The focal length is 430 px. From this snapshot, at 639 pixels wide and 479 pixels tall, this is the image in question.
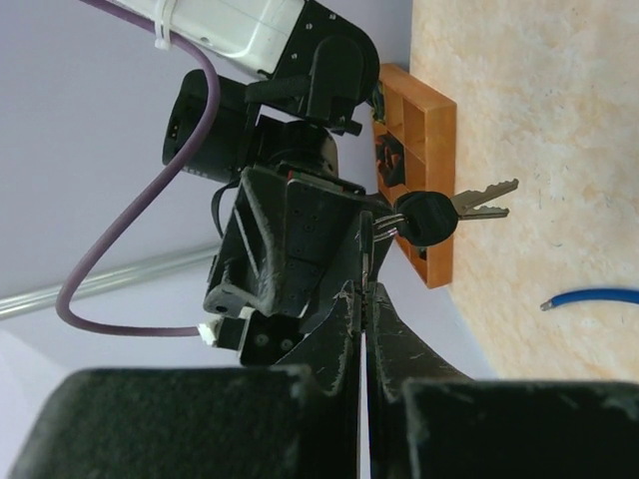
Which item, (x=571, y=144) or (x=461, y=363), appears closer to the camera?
(x=571, y=144)

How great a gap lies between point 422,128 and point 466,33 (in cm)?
18.0

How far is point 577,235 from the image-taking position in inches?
16.45

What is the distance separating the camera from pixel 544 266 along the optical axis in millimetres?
487

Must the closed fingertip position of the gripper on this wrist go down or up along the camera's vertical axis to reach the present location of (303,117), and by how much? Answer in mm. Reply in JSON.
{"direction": "up", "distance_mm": 102}

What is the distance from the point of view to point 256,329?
11.85 inches

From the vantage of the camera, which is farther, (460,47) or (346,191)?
(460,47)

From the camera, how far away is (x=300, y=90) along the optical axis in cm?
27.7

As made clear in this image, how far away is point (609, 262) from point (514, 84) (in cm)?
21.7

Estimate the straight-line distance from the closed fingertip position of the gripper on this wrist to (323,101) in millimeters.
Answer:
168

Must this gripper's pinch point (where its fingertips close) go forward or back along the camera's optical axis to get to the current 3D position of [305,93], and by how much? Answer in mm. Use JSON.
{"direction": "forward", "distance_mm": 130}

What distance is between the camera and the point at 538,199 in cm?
46.5

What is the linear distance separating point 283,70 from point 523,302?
0.451m

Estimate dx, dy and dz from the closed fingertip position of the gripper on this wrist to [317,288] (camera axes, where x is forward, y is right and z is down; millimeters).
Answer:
(104, -17, 9)

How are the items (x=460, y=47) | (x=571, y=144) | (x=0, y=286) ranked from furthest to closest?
(x=0, y=286) > (x=460, y=47) > (x=571, y=144)

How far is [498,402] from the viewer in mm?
31

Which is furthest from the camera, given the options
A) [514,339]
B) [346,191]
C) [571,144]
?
[514,339]

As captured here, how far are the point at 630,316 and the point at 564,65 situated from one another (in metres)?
0.244

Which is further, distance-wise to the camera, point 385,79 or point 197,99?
point 385,79

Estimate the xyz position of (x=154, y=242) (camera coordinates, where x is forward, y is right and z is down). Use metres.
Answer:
(0.967, -0.351, 0.007)

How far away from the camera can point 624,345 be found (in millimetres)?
391

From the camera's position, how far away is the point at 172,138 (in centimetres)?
28.8

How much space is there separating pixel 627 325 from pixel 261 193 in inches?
15.06

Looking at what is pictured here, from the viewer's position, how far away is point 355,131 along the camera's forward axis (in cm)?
29.8

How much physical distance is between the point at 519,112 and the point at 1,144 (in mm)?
793

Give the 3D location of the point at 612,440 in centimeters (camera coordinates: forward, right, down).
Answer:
(2.8, 2.1, 1.4)

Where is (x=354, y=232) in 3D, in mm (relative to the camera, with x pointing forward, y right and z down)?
(224, 19, -4)
